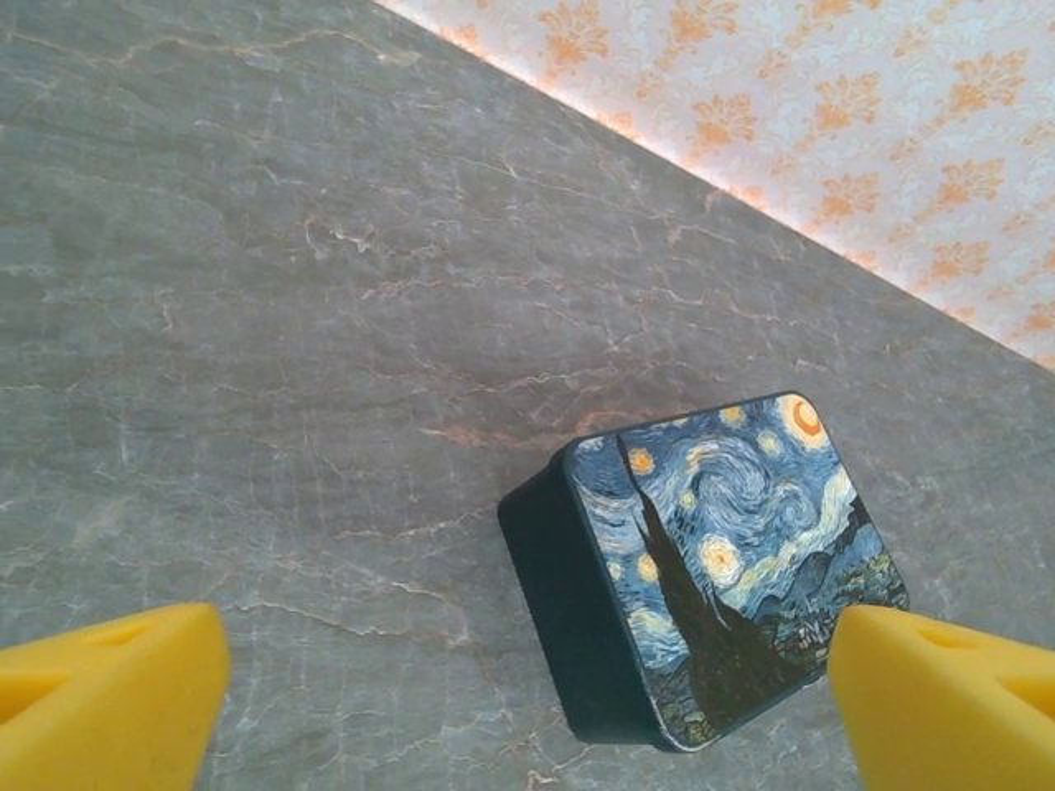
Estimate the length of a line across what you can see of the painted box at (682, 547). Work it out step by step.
Actual span ≈ 12.6 cm
Opposite edges: (624, 431), (764, 709)
Apparent span = √((764 − 624)² + (709 − 431)²) = 311 px
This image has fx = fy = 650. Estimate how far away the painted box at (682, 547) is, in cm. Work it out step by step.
Depth = focal length × actual span / apparent span = 650 × 12.6 / 311 = 26.3 cm
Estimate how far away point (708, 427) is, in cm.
31.4
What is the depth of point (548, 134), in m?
0.485
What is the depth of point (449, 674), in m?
0.286
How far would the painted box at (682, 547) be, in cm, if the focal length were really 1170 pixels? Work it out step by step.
Depth = focal length × actual span / apparent span = 1170 × 12.6 / 311 = 47.4 cm
